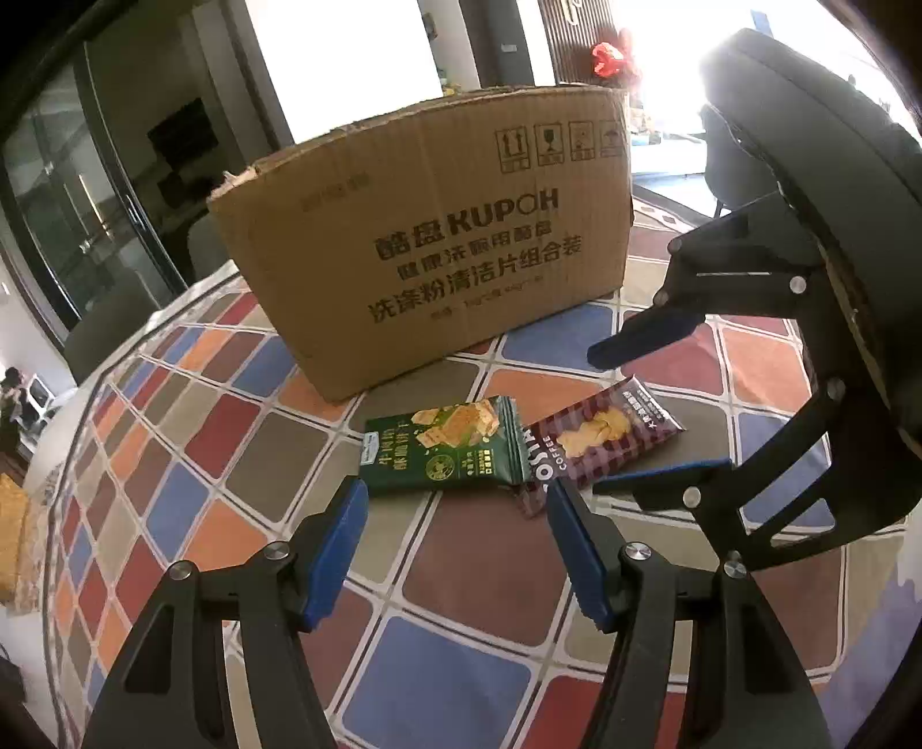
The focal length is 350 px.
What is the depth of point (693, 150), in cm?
187.5
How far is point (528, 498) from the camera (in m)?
0.16
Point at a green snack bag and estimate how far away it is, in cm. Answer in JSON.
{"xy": [465, 443], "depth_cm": 17.2}
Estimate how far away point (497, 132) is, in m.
0.14
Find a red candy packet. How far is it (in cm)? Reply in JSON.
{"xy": [587, 441], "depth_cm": 16.4}
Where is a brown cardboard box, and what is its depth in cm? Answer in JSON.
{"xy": [389, 243], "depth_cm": 16.1}
